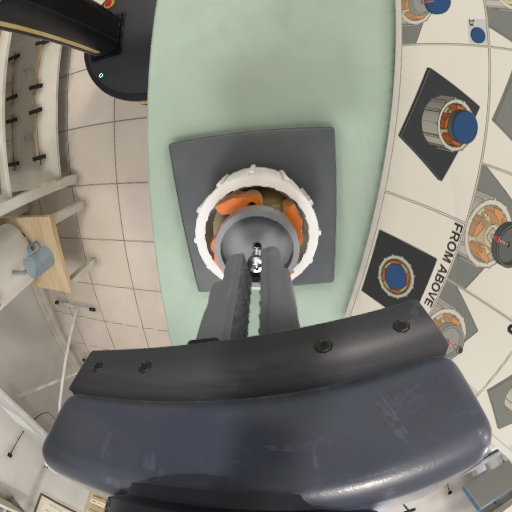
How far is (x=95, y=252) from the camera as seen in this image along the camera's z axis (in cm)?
126.3

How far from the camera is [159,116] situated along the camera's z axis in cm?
20.4

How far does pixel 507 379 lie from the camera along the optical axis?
119mm

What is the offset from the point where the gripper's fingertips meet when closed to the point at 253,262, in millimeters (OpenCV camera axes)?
(-2, -1, -4)

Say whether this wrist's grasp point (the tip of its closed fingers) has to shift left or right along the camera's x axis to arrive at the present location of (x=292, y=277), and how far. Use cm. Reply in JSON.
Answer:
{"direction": "right", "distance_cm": 3.0}

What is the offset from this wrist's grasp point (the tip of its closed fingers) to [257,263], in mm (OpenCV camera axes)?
(1, -1, -1)

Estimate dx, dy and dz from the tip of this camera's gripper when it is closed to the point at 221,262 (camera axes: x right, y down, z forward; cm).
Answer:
(-2.4, -0.1, 2.1)

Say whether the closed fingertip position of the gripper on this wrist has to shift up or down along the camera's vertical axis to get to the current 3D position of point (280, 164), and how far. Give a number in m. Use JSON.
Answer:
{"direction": "up", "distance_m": 0.085}

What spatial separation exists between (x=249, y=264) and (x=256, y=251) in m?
0.015

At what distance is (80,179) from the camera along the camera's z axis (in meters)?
1.074

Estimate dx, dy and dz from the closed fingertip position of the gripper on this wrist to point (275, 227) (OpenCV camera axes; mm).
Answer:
(13, -25, 17)

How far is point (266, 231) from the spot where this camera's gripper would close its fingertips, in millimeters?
29

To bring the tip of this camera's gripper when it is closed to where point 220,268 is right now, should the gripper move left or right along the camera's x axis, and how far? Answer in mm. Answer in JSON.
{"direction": "left", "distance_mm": 27}

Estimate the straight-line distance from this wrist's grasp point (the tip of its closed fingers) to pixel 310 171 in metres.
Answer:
0.111

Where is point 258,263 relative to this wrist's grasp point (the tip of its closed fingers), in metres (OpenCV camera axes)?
(0.001, -0.001, -0.001)

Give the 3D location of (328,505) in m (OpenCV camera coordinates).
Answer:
(0.012, 0.041, 0.026)

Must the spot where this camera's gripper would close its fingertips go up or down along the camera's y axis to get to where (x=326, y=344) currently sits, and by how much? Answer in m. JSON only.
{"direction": "down", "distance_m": 0.016}

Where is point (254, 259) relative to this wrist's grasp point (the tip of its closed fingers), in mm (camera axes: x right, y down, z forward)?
(-1, -3, -5)
